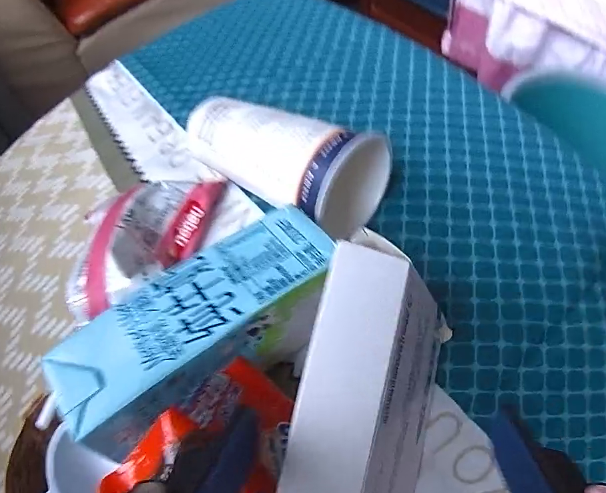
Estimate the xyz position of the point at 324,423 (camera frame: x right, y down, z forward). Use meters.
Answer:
(0.005, 0.048, 0.104)

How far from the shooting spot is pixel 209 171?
254mm

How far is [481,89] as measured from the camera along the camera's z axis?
0.26 m

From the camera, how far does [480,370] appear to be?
0.17 metres

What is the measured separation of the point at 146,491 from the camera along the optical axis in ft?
0.23

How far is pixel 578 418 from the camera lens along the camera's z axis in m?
0.15

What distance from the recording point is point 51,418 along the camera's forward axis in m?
0.19

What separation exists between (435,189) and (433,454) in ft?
0.46

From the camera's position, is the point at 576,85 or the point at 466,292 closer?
the point at 466,292

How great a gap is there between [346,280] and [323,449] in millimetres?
49

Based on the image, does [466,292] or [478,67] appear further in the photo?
[478,67]

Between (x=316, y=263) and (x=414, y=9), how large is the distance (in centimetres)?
71.6

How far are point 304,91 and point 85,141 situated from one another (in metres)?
0.19

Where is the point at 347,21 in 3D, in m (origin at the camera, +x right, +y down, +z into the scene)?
(0.031, -0.201, 0.324)

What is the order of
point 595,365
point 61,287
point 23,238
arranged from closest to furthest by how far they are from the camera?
point 595,365 → point 61,287 → point 23,238

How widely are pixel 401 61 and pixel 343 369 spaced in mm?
253

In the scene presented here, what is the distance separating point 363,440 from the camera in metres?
0.10

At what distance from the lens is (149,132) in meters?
0.29

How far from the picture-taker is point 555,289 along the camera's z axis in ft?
0.59

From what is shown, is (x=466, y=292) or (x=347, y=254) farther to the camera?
(x=466, y=292)

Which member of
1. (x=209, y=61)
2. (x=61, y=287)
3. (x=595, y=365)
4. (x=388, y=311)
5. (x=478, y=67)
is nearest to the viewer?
(x=388, y=311)

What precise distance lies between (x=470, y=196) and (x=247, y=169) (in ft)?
0.40

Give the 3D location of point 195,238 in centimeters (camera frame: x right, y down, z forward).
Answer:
(-5.9, -0.5, 22.3)
